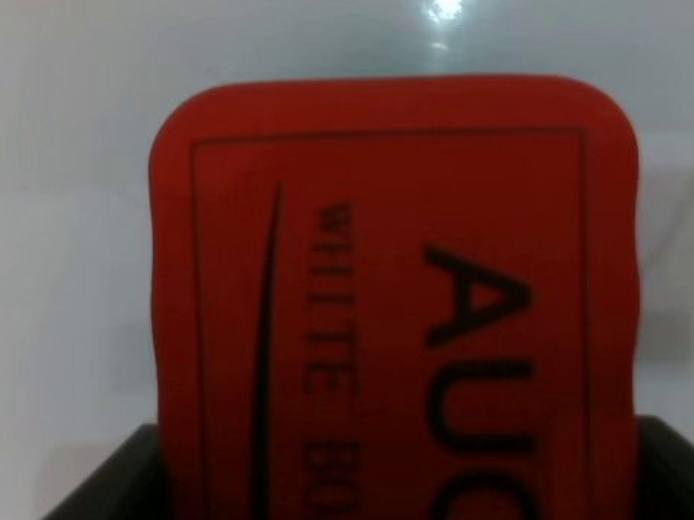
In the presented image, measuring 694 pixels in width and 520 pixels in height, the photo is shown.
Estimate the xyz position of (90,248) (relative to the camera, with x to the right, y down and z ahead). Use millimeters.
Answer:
(-41, -2, 145)

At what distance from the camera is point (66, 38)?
0.451 feet

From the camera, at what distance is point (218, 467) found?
0.096 metres

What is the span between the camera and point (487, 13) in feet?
0.452

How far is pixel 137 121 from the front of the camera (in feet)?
0.463

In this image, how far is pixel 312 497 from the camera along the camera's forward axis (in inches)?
3.75

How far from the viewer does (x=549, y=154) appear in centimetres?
9.2

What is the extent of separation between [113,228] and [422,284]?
6.9 centimetres

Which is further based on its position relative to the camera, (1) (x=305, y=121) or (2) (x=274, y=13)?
(2) (x=274, y=13)

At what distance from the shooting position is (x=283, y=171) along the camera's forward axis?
9.4 centimetres

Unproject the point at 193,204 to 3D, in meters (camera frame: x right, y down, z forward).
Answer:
(-0.016, -0.006, 0.095)

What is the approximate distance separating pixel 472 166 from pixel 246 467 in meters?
0.040

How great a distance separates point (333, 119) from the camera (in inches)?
3.69

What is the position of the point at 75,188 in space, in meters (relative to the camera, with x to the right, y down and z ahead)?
(-0.043, -0.011, 0.143)

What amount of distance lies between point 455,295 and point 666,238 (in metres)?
0.065

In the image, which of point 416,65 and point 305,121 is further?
point 416,65

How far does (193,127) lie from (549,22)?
68 millimetres

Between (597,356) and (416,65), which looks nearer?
(597,356)

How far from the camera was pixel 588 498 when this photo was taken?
3.72 inches

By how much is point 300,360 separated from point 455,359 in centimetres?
1.6
